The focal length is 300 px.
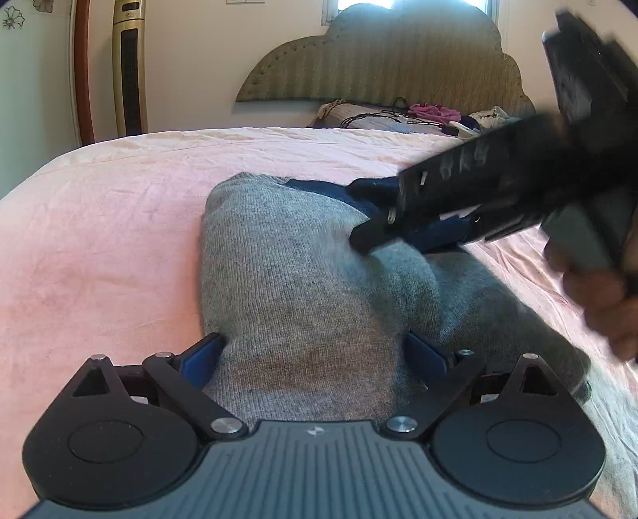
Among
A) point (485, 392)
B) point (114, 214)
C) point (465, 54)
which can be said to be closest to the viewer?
point (485, 392)

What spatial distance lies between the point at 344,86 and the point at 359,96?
0.093 m

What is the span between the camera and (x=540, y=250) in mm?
252

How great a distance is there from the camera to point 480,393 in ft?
0.258

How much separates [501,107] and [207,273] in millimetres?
2042

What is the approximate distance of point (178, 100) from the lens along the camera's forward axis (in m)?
1.047

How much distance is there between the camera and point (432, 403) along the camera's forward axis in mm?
66

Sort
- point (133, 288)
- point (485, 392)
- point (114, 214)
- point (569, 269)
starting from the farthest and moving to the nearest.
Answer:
point (114, 214), point (133, 288), point (569, 269), point (485, 392)

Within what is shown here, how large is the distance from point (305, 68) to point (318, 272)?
129.2 cm

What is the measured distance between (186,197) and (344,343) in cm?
24.2

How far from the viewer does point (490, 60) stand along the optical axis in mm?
1217

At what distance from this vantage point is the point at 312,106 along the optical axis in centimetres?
123.7

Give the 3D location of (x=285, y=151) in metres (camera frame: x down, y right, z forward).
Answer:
(-0.171, -0.043, 0.425)

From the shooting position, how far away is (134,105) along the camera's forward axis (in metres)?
0.841

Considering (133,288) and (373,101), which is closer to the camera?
(133,288)

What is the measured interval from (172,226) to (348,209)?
0.150 metres

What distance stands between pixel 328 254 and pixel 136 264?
145mm

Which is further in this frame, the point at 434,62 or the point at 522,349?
the point at 434,62

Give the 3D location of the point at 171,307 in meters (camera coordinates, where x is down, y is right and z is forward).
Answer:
(0.026, -0.087, 0.165)

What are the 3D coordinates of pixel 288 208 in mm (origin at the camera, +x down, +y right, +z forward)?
(-35, -16, 185)

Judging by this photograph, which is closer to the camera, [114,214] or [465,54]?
[114,214]

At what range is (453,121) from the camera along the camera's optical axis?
42.62 inches

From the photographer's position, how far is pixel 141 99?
85.7cm
